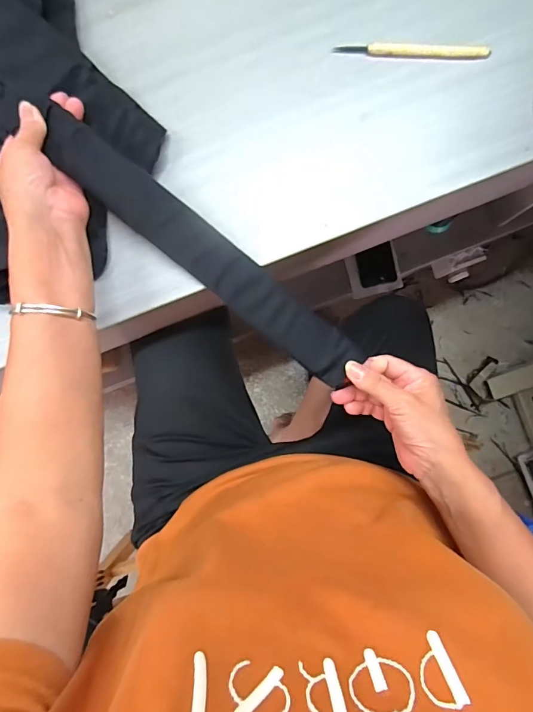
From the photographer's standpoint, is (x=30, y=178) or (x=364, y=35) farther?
(x=364, y=35)

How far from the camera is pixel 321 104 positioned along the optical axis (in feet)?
1.316

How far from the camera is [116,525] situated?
0.555 meters

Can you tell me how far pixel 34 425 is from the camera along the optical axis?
0.296 meters

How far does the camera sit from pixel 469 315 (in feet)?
3.635

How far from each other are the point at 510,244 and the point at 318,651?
1130 mm

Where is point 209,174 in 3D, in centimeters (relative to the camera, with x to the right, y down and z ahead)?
(-5.6, -17.7, 40.4)

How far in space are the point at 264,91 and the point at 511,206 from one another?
0.718m

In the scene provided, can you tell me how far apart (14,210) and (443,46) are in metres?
0.415

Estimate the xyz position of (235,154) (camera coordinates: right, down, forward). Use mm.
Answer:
(-30, -196, 403)

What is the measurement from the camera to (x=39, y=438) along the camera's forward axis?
0.296 metres

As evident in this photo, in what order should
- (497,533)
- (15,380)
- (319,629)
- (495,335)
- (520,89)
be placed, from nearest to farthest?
1. (319,629)
2. (15,380)
3. (497,533)
4. (520,89)
5. (495,335)

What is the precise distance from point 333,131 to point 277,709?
1.454ft

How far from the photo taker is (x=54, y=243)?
1.081 feet

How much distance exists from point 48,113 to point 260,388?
837mm

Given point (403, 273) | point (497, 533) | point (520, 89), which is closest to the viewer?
point (497, 533)

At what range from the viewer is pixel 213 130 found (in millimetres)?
403

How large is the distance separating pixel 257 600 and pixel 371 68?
0.467 meters

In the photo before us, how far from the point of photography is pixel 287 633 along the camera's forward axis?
0.237 metres

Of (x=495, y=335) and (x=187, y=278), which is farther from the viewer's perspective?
(x=495, y=335)

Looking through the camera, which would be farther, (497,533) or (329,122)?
(329,122)

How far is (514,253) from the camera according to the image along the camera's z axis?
1.083 m

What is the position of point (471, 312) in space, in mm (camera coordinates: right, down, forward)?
(548, -116, 1107)
